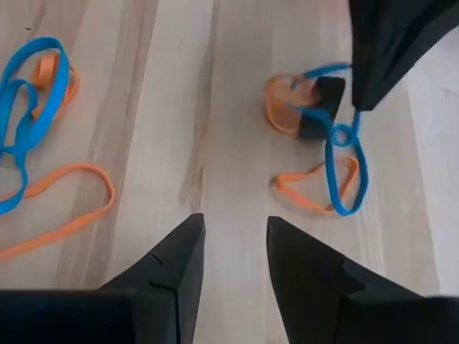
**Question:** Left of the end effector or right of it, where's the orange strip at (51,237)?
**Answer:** Left

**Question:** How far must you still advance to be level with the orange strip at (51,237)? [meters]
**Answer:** Approx. 0.042 meters

